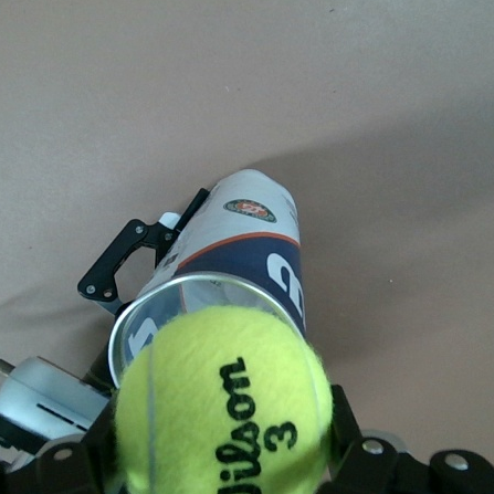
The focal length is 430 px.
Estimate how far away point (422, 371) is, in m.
0.390
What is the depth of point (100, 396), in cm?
18.3
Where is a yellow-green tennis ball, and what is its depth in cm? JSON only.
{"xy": [224, 407], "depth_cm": 11.2}
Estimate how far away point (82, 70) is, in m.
0.320
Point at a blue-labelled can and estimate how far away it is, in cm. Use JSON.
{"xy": [234, 255], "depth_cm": 16.9}
